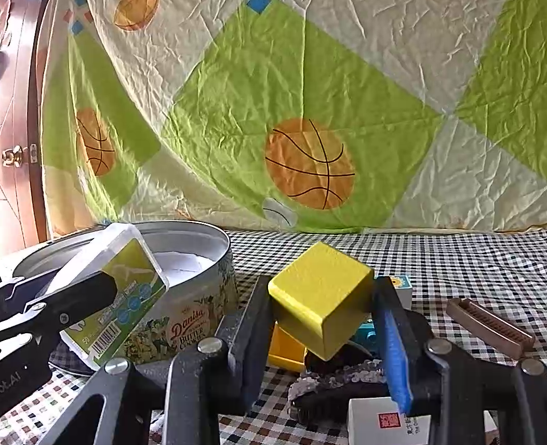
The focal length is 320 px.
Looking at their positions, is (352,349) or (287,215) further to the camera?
(287,215)

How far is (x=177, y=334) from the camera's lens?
24.0 cm

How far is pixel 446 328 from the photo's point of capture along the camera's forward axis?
25.2cm

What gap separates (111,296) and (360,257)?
0.369 metres

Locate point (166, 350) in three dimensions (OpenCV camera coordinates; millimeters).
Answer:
(-89, 103, 235)

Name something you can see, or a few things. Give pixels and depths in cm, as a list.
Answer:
- brown comb-like bar [490, 328]: 21.2 cm
- white box [389, 442]: 12.3 cm
- yellow block [321, 304]: 9.5 cm

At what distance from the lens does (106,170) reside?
0.671 metres

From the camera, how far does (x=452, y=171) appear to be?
46.7 centimetres

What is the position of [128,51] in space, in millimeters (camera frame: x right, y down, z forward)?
(-339, -366, 584)

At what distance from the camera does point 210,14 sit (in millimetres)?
518

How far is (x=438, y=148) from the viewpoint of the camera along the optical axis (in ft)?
1.525

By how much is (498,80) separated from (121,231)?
56.9 centimetres

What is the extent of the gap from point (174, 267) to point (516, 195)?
566 millimetres

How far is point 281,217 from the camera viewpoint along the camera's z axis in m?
0.599

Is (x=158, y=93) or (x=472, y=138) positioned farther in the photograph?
(x=158, y=93)

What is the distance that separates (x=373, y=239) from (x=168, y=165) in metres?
0.437

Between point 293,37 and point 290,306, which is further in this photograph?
point 293,37

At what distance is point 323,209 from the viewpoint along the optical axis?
55.6 cm
